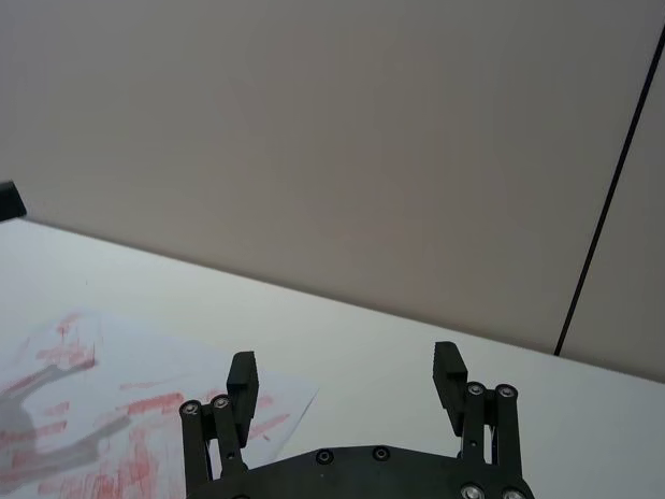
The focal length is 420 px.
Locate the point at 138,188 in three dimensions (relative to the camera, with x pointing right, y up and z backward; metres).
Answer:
(-0.240, 0.075, -0.521)

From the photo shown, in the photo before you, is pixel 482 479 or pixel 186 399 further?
pixel 186 399

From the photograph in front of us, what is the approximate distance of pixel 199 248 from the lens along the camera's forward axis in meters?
0.526

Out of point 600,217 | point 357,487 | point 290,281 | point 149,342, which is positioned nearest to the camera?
point 357,487

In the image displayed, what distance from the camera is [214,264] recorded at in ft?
1.728

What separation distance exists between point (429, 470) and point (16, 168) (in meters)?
0.702

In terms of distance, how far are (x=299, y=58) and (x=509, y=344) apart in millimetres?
335

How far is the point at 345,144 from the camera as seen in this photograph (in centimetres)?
38.8

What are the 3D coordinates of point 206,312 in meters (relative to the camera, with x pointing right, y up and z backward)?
(-0.134, -0.067, -0.450)

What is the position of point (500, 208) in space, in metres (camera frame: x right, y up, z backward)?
(0.143, 0.035, -0.359)

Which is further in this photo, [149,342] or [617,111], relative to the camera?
[149,342]

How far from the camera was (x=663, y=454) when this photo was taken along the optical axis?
12.39 inches

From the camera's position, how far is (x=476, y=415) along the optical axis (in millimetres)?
144

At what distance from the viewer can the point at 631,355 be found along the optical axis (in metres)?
0.374

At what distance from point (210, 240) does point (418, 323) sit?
10.37 inches

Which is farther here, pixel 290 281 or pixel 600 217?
pixel 290 281

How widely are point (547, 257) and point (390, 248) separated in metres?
0.141

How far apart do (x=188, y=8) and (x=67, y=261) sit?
1.115 feet

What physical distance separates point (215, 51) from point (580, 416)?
452 millimetres

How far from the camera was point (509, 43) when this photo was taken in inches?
11.84

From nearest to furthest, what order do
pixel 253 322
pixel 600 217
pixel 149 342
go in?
pixel 600 217
pixel 149 342
pixel 253 322

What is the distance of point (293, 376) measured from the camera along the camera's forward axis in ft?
1.236

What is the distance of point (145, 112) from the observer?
46.1 cm
